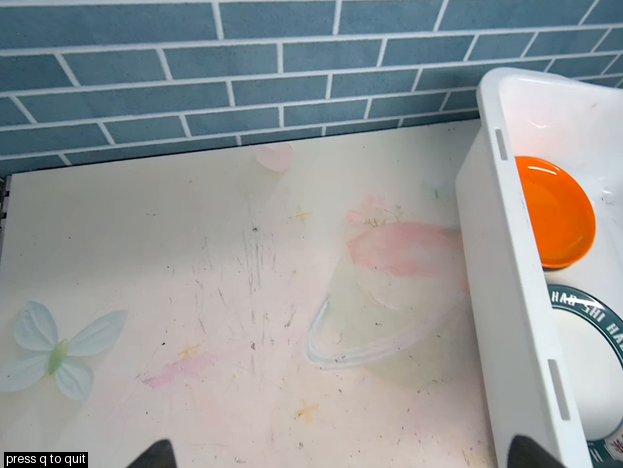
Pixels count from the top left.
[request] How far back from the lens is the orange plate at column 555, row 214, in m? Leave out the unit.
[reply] 0.426
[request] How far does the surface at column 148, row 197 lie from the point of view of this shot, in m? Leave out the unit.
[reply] 0.443
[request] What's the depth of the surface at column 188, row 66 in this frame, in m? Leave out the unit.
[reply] 0.396
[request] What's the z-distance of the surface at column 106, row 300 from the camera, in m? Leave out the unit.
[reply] 0.384
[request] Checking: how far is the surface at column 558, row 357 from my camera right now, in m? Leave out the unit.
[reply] 0.228
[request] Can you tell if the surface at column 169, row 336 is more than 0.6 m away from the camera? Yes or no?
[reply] No
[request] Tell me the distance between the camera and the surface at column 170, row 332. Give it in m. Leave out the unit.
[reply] 0.369
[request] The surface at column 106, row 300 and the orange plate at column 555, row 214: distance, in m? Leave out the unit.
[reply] 0.553
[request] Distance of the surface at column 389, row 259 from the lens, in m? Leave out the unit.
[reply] 0.421
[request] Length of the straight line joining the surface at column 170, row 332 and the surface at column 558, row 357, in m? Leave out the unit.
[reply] 0.358
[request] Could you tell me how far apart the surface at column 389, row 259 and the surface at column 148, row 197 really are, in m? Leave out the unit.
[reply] 0.310
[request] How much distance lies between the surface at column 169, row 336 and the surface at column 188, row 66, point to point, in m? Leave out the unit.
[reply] 0.273
